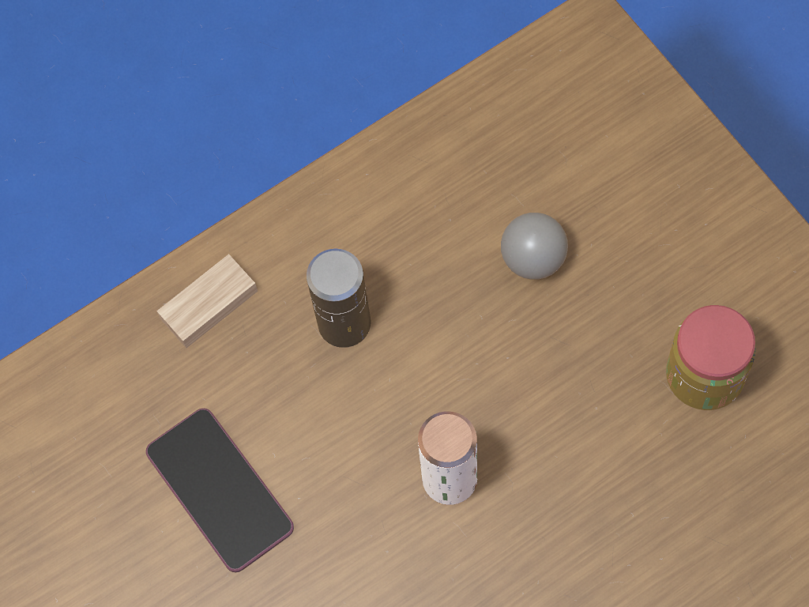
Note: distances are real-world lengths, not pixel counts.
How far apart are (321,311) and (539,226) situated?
0.233 m

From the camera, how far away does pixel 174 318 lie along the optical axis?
5.907ft

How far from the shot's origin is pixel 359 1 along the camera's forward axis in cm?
264.3

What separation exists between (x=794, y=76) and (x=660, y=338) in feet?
2.966

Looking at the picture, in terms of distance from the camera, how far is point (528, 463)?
175.3cm

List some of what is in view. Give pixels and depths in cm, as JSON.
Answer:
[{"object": "ball", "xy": [534, 246], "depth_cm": 176.8}, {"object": "can", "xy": [448, 457], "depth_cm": 162.0}]

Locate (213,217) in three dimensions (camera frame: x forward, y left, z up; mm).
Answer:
(2526, 266, 119)

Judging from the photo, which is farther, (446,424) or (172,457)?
(172,457)

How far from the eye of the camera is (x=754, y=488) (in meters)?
1.735

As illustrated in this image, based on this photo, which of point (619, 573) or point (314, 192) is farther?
point (314, 192)

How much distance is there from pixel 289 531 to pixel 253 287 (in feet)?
0.829

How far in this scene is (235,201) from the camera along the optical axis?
2.533 metres

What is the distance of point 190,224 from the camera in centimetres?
252.3

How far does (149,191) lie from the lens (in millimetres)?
2544

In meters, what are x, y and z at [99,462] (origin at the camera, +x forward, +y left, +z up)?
(1.771, 0.298, -0.156)

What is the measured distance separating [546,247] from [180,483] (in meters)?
0.422

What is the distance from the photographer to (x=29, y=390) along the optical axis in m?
1.802

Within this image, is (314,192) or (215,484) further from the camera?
(314,192)
